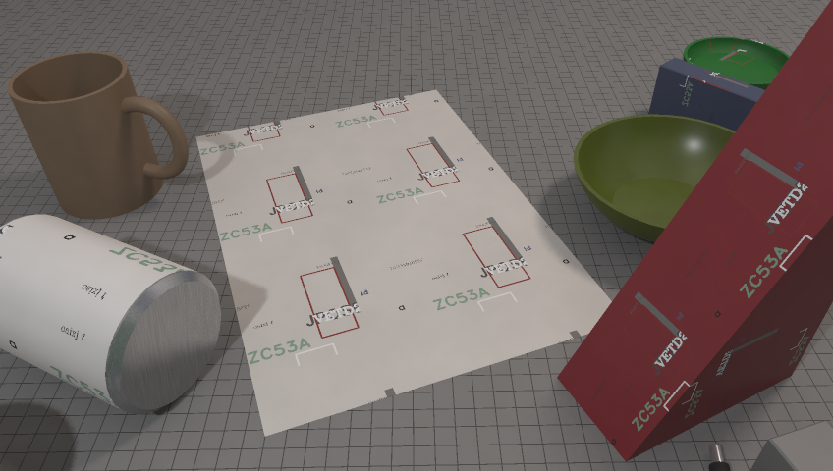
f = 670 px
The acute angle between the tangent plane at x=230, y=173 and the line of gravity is 90 degrees.
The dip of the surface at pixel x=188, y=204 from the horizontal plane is 0 degrees.
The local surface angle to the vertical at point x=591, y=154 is 31 degrees.
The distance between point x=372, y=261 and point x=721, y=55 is 0.420 meters.
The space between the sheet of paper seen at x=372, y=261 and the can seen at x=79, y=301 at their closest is 0.018 meters.
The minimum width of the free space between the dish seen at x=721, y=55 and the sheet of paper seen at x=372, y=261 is 0.214 meters.
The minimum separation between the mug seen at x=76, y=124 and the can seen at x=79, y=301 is 0.068 meters.
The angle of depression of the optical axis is 40 degrees.
